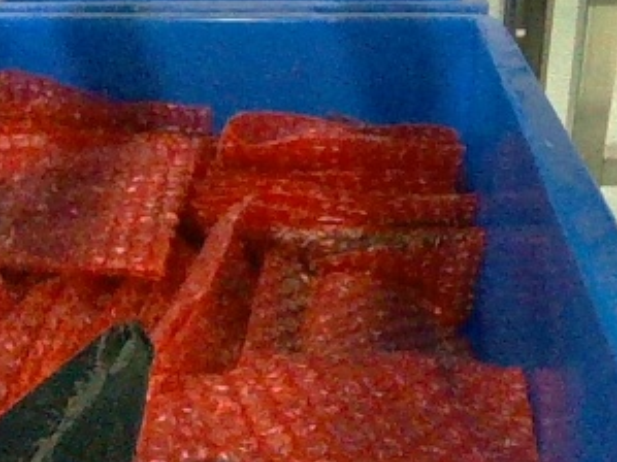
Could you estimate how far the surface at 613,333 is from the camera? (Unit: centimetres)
Around 19 centimetres
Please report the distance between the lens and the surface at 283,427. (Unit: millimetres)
Around 266 millimetres
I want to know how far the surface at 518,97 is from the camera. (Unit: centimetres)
Around 35 centimetres
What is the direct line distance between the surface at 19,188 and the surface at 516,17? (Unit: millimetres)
Around 549 millimetres
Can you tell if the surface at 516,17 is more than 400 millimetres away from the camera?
Yes
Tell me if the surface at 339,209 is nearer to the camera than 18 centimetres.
No
